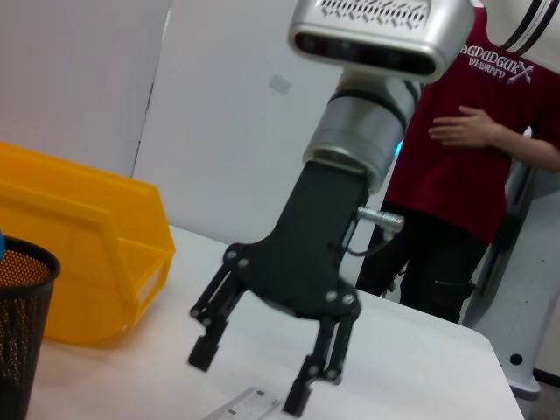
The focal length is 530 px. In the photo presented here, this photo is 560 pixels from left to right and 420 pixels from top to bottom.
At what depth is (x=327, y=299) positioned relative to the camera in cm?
31.3

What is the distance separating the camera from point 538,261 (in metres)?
1.933

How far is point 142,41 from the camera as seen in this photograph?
833 millimetres

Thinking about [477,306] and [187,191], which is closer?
[187,191]

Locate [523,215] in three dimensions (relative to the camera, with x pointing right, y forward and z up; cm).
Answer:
(90.3, 195.0, -1.2)

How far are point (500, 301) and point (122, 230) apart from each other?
1.782 meters

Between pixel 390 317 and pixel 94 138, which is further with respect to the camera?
pixel 94 138

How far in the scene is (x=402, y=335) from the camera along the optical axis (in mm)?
670

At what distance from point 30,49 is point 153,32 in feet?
0.664

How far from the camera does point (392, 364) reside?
577 mm

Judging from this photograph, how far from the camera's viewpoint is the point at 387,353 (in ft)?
1.976

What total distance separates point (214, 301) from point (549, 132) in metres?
1.194

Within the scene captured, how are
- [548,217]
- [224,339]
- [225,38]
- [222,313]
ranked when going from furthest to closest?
[548,217] > [225,38] > [224,339] > [222,313]

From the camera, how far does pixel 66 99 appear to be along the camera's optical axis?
0.859m

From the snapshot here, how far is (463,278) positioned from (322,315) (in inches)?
47.75

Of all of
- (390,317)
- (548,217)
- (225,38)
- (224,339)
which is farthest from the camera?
(548,217)

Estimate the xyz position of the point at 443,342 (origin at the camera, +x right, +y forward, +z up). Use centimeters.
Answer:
(21.6, 68.8, -16.7)

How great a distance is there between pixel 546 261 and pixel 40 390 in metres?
1.924

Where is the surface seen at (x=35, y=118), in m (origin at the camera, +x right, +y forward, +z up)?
(-0.389, 0.876, 0.153)

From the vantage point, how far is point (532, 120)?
129.8 centimetres

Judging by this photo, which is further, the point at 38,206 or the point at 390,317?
the point at 390,317

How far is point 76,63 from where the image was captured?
84.6 centimetres

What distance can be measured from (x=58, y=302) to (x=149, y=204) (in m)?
0.139
